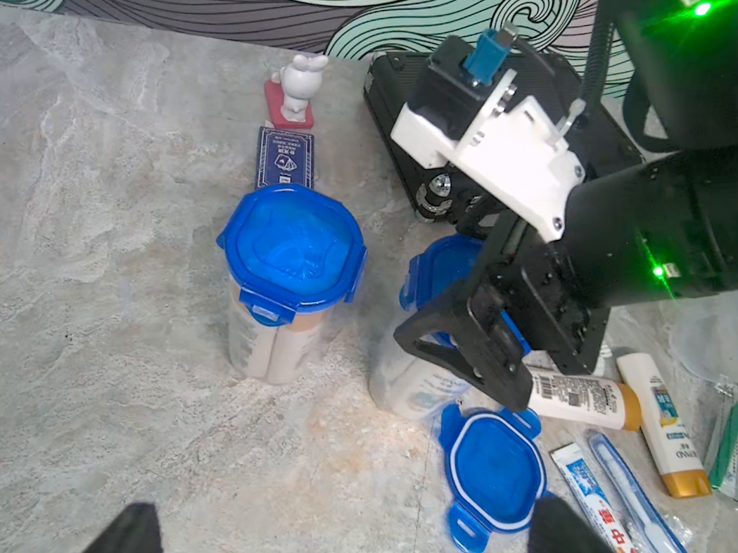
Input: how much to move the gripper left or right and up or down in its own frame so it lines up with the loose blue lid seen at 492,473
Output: right: 0.12 m and down: 0.23 m
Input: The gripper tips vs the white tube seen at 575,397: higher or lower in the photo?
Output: lower
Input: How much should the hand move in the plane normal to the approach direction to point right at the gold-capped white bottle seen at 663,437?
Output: right: 0.29 m and down: 0.24 m
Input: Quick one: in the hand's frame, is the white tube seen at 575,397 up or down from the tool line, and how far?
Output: down: 0.21 m
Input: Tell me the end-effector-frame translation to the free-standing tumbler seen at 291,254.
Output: left: 0.03 m, down: 0.04 m and forward: 0.19 m
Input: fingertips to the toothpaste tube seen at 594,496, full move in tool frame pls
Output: right: 0.21 m, down: 0.26 m and forward: 0.20 m
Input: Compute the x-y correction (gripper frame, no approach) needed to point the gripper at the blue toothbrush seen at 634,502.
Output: right: 0.24 m and down: 0.26 m
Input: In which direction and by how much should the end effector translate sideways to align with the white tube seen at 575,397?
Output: right: 0.21 m
